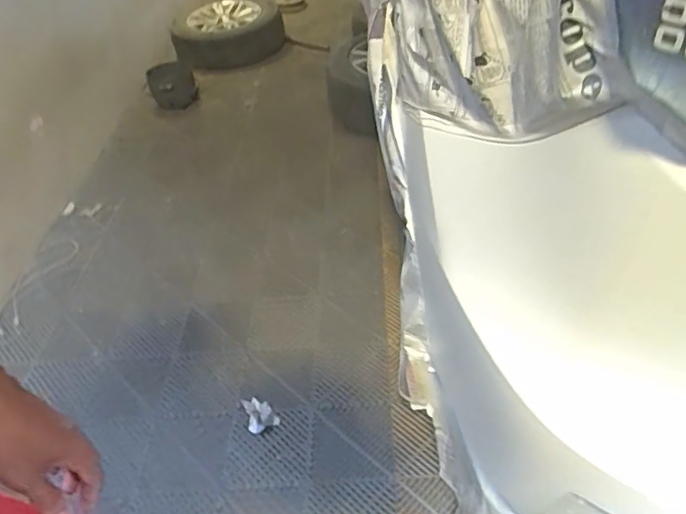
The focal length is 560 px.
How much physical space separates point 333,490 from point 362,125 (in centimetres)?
143.4

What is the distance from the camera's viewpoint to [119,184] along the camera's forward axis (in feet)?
7.610

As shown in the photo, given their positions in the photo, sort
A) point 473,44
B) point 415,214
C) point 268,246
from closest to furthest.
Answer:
1. point 473,44
2. point 415,214
3. point 268,246

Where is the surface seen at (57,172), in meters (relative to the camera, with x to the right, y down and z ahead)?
(-1.101, -0.327, 2.261)

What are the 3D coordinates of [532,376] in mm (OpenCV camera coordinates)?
(240, 152, 698)

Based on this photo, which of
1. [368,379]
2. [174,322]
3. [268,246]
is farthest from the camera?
[268,246]

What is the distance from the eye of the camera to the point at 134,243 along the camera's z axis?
2.099 m

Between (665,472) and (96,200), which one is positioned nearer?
(665,472)

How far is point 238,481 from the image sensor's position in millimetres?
1310

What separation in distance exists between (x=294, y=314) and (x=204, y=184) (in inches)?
40.02

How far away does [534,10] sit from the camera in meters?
0.419

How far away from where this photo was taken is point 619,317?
0.544m

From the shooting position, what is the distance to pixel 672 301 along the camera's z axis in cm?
46.5

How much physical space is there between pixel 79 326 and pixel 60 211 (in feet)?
2.001

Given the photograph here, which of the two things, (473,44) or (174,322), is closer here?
(473,44)

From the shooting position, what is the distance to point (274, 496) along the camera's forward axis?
127.6cm

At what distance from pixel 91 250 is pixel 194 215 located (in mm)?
414

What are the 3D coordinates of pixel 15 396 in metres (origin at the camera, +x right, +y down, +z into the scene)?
(-0.286, 0.122, 0.515)

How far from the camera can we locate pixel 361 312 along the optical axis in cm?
165.4

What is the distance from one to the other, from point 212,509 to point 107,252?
3.507 feet

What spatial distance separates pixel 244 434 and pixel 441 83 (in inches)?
41.60

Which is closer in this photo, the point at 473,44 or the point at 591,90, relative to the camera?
the point at 591,90

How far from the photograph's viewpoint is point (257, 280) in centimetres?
189.9
